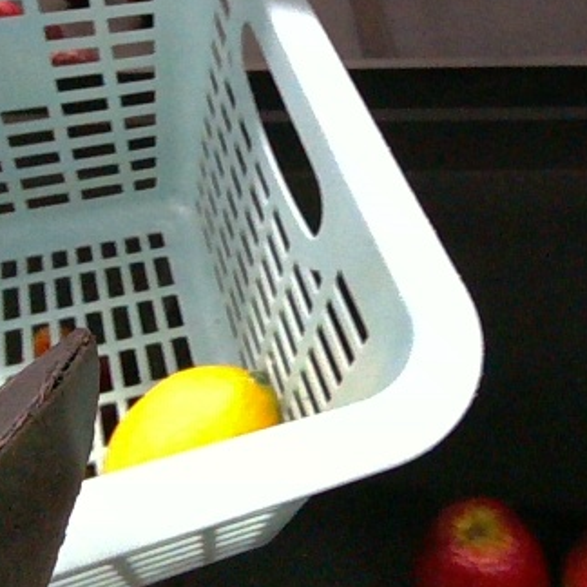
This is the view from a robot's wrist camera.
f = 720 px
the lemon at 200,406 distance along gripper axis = 13.0 centimeters.
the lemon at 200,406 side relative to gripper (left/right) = Left.
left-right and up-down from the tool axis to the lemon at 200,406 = Left by 6.2 centimeters; down by 14.5 centimeters.
